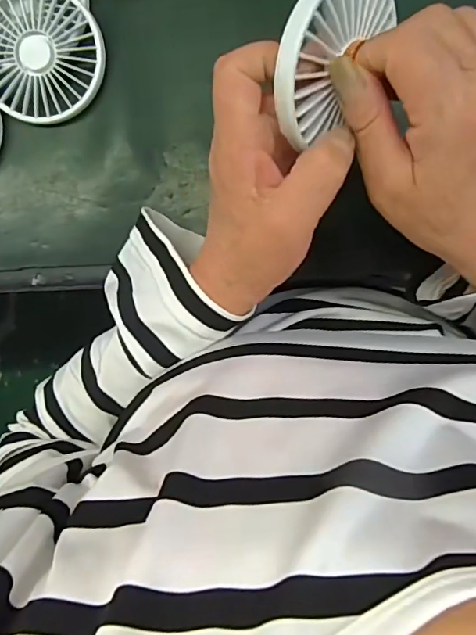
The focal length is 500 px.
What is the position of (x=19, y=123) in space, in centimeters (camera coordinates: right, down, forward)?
(-15.4, -13.7, 32.8)

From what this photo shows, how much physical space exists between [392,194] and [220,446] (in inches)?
5.32

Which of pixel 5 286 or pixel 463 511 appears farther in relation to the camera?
pixel 5 286

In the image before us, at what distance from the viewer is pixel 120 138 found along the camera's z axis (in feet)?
1.09

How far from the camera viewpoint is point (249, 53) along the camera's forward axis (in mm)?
214

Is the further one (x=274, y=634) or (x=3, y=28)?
(x=3, y=28)

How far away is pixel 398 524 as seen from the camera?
0.622ft

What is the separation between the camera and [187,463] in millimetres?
211

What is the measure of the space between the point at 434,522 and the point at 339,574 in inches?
1.61

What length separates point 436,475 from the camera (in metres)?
0.20

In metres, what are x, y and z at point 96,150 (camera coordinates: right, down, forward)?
(-0.100, -0.118, 0.333)

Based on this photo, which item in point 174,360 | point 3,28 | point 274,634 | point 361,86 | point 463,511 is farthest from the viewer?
point 3,28

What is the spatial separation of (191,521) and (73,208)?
0.23m

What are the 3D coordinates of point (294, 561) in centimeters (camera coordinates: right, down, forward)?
(1.8, 8.1, 17.7)

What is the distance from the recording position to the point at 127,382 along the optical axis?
28.8 cm

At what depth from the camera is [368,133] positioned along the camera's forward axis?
0.741 ft

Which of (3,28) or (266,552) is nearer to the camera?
(266,552)

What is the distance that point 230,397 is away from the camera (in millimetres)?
236

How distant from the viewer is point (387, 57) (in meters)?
0.21

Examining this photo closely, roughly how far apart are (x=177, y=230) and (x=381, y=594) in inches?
9.03

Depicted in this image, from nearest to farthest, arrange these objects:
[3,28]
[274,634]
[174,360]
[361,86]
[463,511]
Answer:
[274,634] < [463,511] < [361,86] < [174,360] < [3,28]

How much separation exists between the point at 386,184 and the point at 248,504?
0.489 feet

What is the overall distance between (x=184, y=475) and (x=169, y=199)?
197mm
